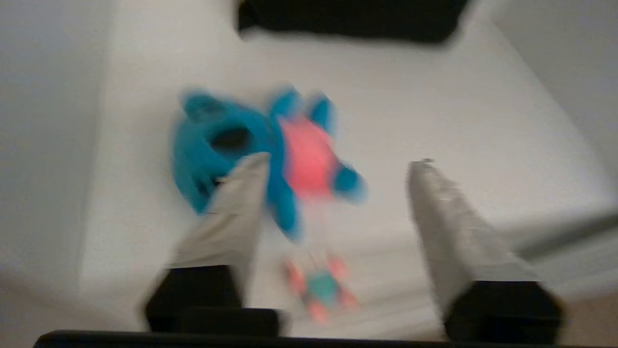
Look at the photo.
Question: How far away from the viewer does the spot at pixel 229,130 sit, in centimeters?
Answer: 27.3 centimeters

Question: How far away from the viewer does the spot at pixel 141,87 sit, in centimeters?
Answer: 36.6 centimeters

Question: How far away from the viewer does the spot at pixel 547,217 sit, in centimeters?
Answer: 41.7 centimeters

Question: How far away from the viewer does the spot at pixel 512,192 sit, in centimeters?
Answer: 42.9 centimeters

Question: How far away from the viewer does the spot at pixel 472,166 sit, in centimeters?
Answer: 44.0 centimeters

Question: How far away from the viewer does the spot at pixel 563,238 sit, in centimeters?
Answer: 61.4 centimeters

